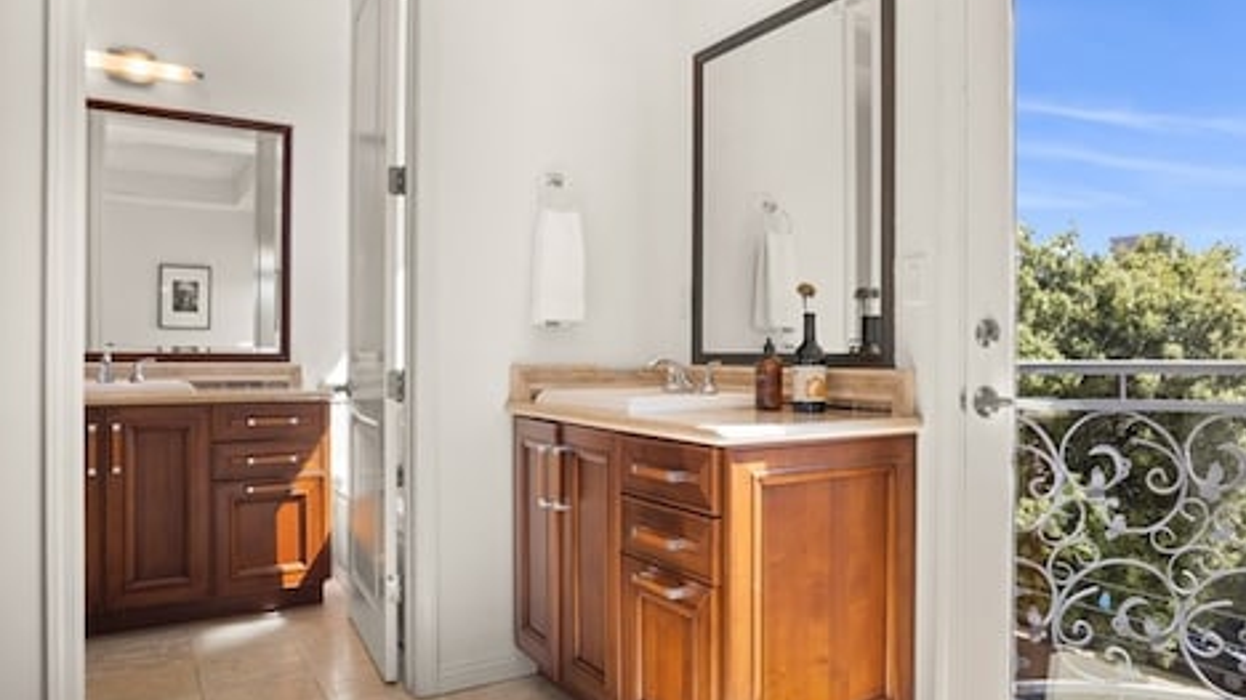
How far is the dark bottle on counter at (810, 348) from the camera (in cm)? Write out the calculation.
Endpoints: (809, 282), (809, 412)
Physical size ≈ 33.3 cm
Apparent size = 412 - 282 = 130 px
Focal length ≈ 880 px
Distance from the camera = focal length × physical size / apparent size = 880 × 33.3 / 130 = 225.4 cm
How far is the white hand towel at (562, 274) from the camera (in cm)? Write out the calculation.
Endpoints: (559, 208), (559, 326)
Physical size ≈ 36.8 cm
Apparent size = 326 - 208 = 118 px
Distance from the camera = focal length × physical size / apparent size = 880 × 36.8 / 118 = 274.4 cm
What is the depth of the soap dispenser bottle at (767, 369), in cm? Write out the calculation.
Endpoints: (769, 336), (768, 411)
Physical size ≈ 19.9 cm
Apparent size = √((769 - 768)² + (411 - 336)²) = 75 px
Distance from the camera = focal length × physical size / apparent size = 880 × 19.9 / 75 = 233.5 cm
